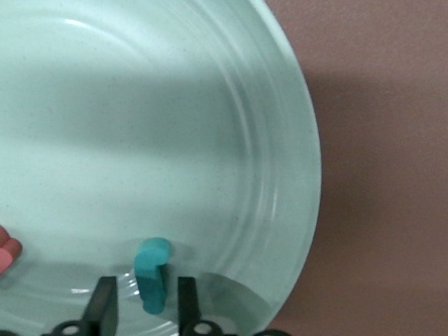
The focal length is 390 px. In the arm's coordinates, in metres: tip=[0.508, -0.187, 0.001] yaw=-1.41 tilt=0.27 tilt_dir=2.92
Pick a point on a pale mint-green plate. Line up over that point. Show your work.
Pale mint-green plate: pixel (266, 89)
Where the gripper would land: (145, 299)
Offset right in the image ≈ 0.044 m
Offset up in the image ≈ 0.091 m
Image right, in the arm's axes = (cos(yaw), sin(yaw)) = (cos(-1.41), sin(-1.41)) = (0.160, -0.987)
Image up, in the arm's axes = (-sin(yaw), cos(yaw)) = (0.987, 0.160)
Move = offset right × image right + offset up × image up = 0.044 × (0.160, -0.987) + 0.091 × (0.987, 0.160) = (0.097, -0.029) m
Goal = tip + move = (0.508, -0.187) + (0.097, -0.029) = (0.605, -0.216) m
Length of the move = √(0.097² + (-0.029)²) = 0.101 m
Lined up before moving (within 0.02 m)? 0.101 ≥ 0.02, so no
